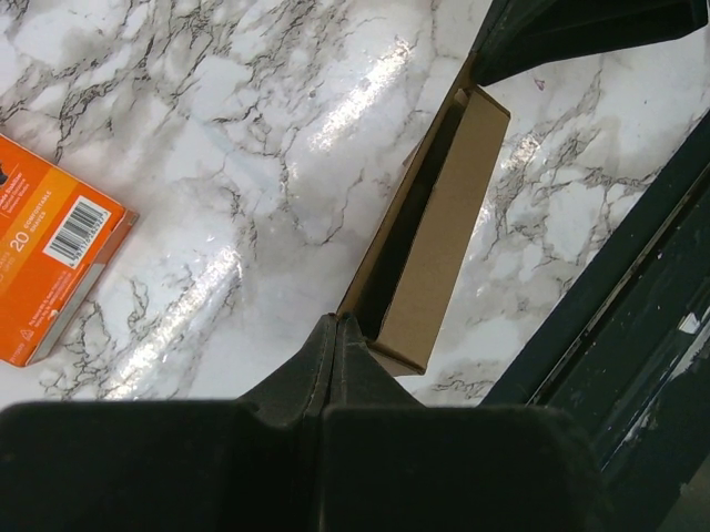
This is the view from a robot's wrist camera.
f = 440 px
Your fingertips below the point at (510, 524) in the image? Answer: no
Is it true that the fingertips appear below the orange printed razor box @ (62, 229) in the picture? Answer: yes
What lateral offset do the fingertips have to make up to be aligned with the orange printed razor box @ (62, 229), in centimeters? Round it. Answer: left by 15 cm
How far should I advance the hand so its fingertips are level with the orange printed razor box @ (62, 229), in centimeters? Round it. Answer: ~8 cm
